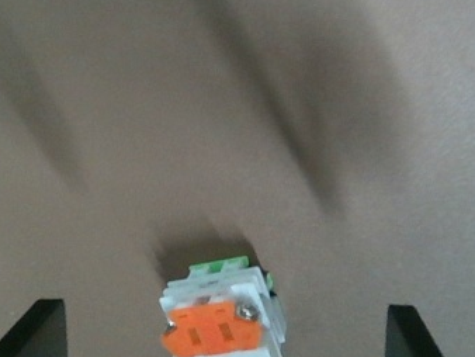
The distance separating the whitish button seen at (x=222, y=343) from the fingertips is 26 mm.
